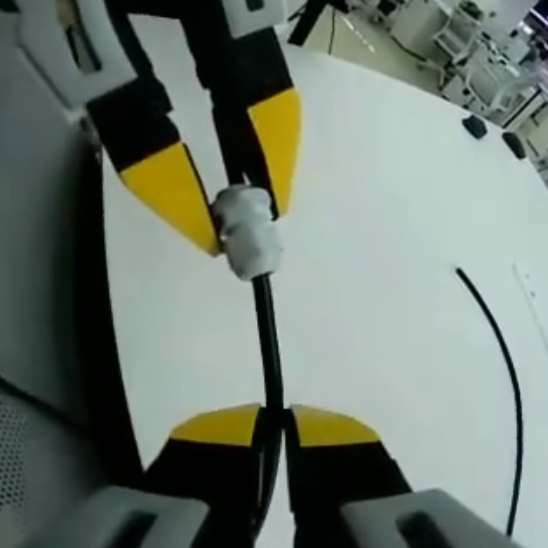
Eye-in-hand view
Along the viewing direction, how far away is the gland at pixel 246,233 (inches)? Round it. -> Roughly 4 inches
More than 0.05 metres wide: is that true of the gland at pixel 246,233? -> No
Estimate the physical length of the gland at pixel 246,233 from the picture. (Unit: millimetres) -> Roughly 30 millimetres
